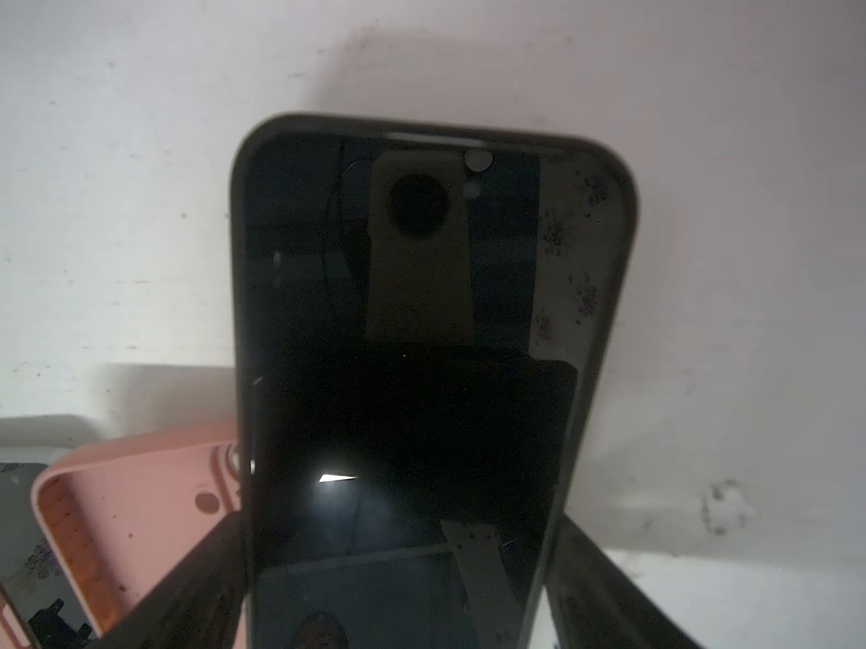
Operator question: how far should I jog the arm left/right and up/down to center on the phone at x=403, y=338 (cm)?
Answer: right 0.3, up 5.0
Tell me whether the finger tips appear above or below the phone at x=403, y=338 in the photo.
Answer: below
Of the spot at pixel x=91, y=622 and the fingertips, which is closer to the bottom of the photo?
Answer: the spot at pixel x=91, y=622
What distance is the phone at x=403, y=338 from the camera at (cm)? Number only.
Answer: 7.8
